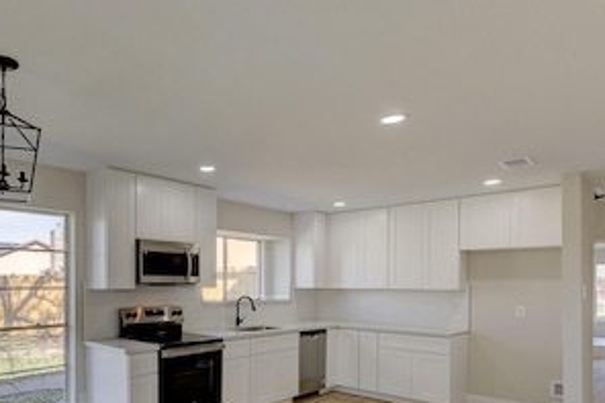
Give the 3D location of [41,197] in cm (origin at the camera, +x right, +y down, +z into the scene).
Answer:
(-220, -6, 363)

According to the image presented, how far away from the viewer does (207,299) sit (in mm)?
5348

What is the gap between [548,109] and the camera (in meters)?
3.29

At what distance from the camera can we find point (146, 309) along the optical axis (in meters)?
4.37

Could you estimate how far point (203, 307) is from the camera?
204 inches

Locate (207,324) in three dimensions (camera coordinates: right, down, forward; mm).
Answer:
(-1102, 1410, 5219)

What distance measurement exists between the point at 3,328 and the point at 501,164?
4.30 meters

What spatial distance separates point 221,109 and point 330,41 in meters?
0.85

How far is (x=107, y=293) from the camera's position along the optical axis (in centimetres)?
407

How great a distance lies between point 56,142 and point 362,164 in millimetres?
2462

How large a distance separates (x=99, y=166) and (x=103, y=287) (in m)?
1.06

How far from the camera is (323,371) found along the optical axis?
6092 mm

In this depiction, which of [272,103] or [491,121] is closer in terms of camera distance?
[272,103]

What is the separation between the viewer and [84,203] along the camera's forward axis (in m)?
3.99

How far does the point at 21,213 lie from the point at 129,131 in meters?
1.38

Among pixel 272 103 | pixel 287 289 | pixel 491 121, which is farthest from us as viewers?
pixel 287 289

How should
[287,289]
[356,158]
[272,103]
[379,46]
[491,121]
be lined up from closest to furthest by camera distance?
[379,46] → [272,103] → [491,121] → [356,158] → [287,289]

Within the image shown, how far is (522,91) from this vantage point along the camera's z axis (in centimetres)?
296

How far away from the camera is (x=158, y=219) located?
430cm

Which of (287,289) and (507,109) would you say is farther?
(287,289)

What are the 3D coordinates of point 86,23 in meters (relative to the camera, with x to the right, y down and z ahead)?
(-0.85, -0.69, 1.83)

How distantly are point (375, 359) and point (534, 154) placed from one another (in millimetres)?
2921

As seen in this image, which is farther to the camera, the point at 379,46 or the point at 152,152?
the point at 152,152
